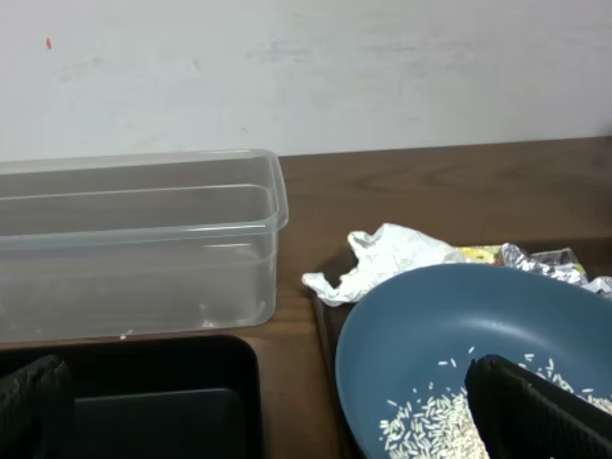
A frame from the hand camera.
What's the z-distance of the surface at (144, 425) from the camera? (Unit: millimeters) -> Around 255 mm.
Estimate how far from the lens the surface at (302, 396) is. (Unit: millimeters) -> 280 mm, roughly.
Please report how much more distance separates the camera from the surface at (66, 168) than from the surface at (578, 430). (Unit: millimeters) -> The surface at (66, 168) is farther by 307 mm.
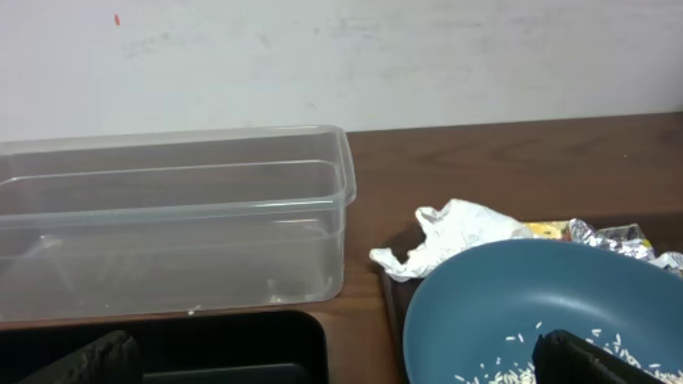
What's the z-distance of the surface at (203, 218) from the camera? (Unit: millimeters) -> Around 282 mm.
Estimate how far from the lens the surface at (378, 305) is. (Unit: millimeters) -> 328 mm, roughly.
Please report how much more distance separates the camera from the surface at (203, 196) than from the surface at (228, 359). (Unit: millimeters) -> The surface at (203, 196) is farther by 142 mm.
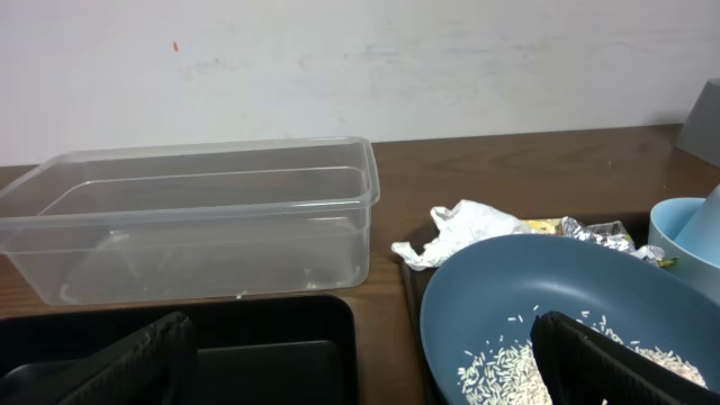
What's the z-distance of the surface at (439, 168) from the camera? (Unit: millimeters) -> Around 534 mm.
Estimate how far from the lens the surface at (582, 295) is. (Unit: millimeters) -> 297 mm, roughly.
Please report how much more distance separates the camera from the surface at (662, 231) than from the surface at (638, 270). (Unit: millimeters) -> The surface at (662, 231) is farther by 53 mm.
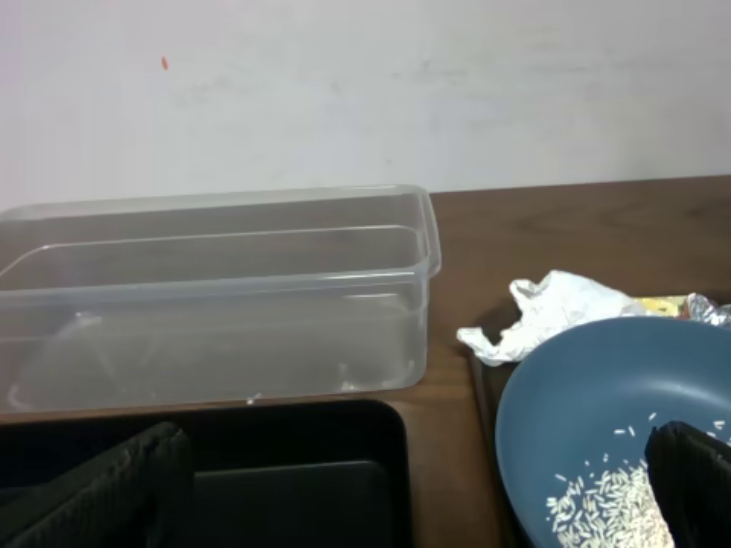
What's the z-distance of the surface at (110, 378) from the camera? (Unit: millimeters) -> Around 338 mm.
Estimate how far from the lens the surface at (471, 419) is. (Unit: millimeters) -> 305 mm, roughly.
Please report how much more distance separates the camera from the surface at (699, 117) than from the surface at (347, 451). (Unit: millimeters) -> The surface at (699, 117) is farther by 277 mm.
